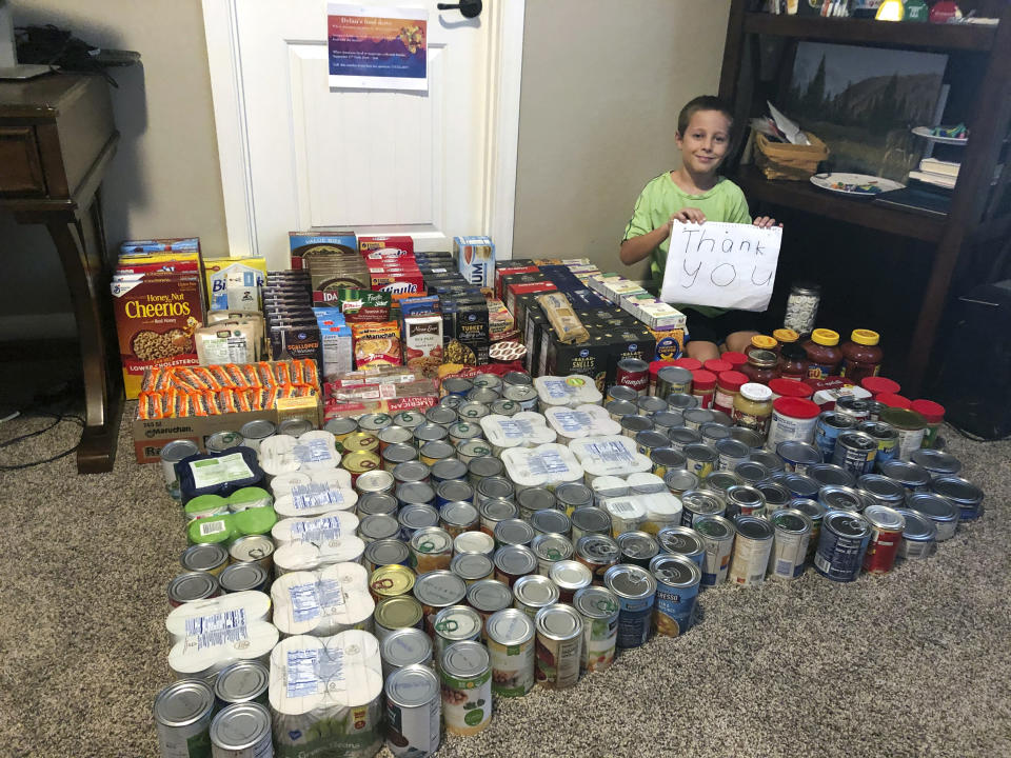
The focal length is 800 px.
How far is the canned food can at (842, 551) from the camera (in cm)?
159.8
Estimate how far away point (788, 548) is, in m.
1.59
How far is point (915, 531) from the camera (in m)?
1.68
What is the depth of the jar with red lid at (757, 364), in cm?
213.3
